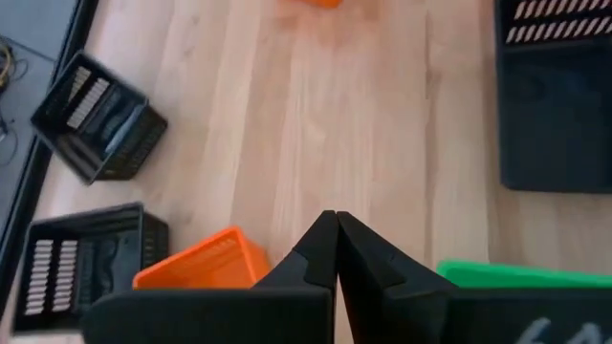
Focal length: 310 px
Can you tell how far pixel x=552, y=42 is from the camera? (Unit: centimeters)

25.7 centimeters.

Which is the closer of the two, pixel x=448, y=139 or pixel x=198, y=99?

Pixel x=448, y=139.

please estimate depth for pixel x=316, y=17
(Unit: centimeters)

34.8 centimeters.

Estimate the distance from the camera to pixel x=337, y=120. (Unit: centimeters)

30.6 centimeters.

How far back from the lens is pixel x=262, y=229? (Unit: centimeters)

30.0 centimeters.

